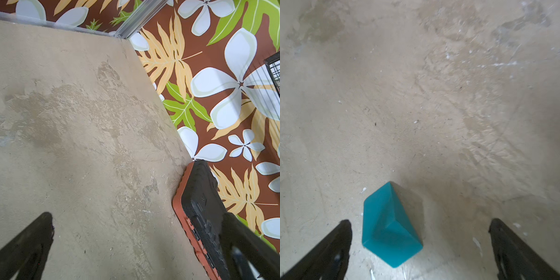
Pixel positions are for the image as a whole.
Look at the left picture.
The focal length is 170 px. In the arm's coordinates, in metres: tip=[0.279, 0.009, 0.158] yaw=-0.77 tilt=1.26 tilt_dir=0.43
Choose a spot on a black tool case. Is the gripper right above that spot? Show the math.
Black tool case: at (196, 186)
Spot straight below the gripper: (25, 241)
Gap right in the image: about 0.311 m
Gap up in the image: about 0.110 m
Image right, in the arm's axes = (cos(yaw), sin(yaw)) = (cos(-0.77), sin(-0.77)) = (0.718, -0.696)
Image up, in the arm's axes = (-sin(yaw), cos(yaw)) = (0.696, 0.718)
Move = gap right * image right + gap up * image up = 0.311 * (0.718, -0.696) + 0.110 * (0.696, 0.718) = (0.300, -0.137) m
Goal = tip + move = (0.279, 0.009) + (0.300, -0.137) = (0.579, -0.128) m
Distance to move = sqrt(0.300^2 + (-0.137)^2) = 0.330 m
Lined up (within 0.02 m)? 0.330 >= 0.02, so no
